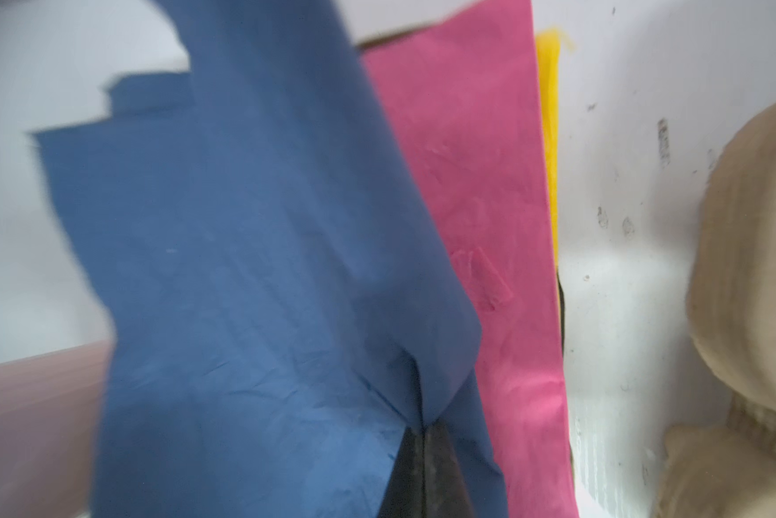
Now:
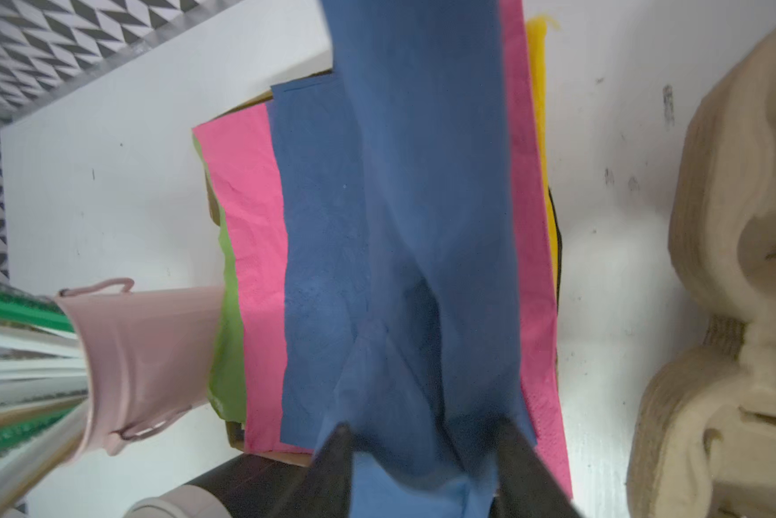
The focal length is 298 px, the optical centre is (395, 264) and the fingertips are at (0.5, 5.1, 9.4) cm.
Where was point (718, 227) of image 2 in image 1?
[769, 313]
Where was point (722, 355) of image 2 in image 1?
[761, 451]
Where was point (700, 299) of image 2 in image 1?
[728, 379]
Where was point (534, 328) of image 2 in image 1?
[540, 411]
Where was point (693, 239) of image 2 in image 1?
[734, 320]
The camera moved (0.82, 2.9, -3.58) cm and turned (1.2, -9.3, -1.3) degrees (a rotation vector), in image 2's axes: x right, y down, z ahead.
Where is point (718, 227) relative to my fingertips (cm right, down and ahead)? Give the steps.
In image 1: (769, 313)
Lens distortion: small
With the camera's turn undone = (769, 313) rotated by (-1.2, 9.3, 1.3) degrees = (928, 345)
Shift in x = 928 − 718 = 210 px
Pixels from centre = 928 − 395 = 533 px
Depth = (focal length × move right − pixels from centre × move ahead) / shift = (298 × 0.82 − 533 × (-3.58)) / 210 = (244.36 − (-1908.14)) / 210 = 2152.5 / 210 = 10.2 cm
Right of the camera = (x − centre x) × depth / focal length = (718 − 395) × 10.2 / 298 = 11.1 cm
Down from the camera = (y − centre y) × depth / focal length = (227 − 264) × 10.2 / 298 = -1.3 cm
From the fingertips = (right, down, depth) − fingertips = (11.1, -1.3, 10.2) − (0.5, 5.1, 9.4) = (10.6, -6.4, 0.8) cm
Is that point where the fingertips would close? no
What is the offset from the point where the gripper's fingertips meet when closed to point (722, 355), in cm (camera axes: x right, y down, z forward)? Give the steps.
In image 1: (761, 451)
Lens distortion: small
With the camera's turn undone = (761, 451) rotated by (-1.2, 9.3, 1.3) degrees = (916, 523)
Shift in x = 916 − 722 = 194 px
Pixels from centre = 916 − 395 = 521 px
Depth = (focal length × move right − pixels from centre × move ahead) / shift = (298 × 0.82 − 521 × (-3.58)) / 194 = (244.36 − (-1865.18)) / 194 = 2109.54 / 194 = 10.9 cm
Right of the camera ≈ 12.0 cm
Down from the camera ≈ 3.1 cm
From the fingertips = (right, down, depth) − fingertips = (12.0, 3.1, 10.9) − (0.5, 5.1, 9.4) = (11.5, -2.0, 1.5) cm
Is that point where the fingertips would close? no
